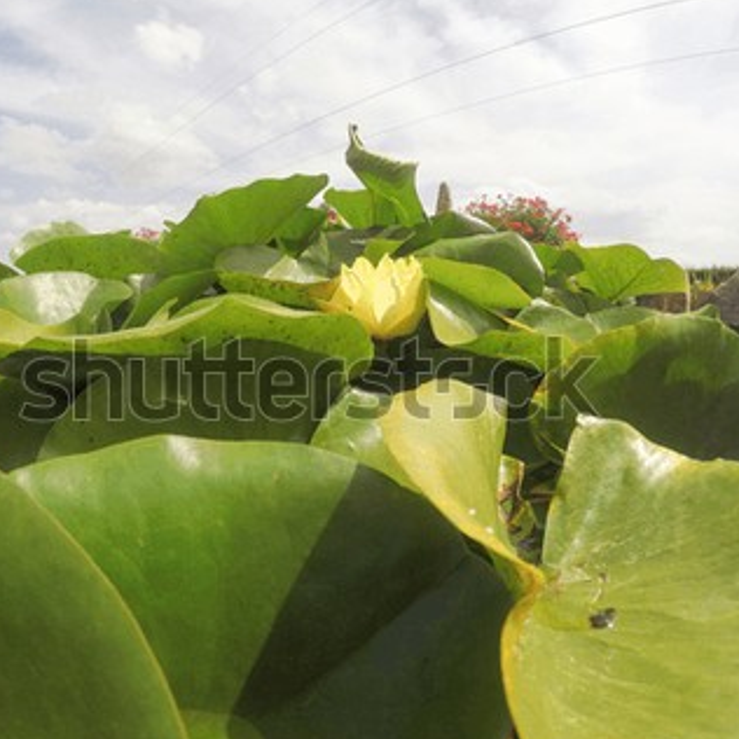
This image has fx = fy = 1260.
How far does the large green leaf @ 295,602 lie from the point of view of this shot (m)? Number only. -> 0.520
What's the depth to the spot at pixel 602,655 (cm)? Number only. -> 52.6
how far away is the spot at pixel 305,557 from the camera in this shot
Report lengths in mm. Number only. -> 522
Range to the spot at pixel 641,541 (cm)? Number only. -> 57.4
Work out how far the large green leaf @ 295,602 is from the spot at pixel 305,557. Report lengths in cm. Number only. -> 1.9
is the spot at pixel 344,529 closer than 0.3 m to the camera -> no
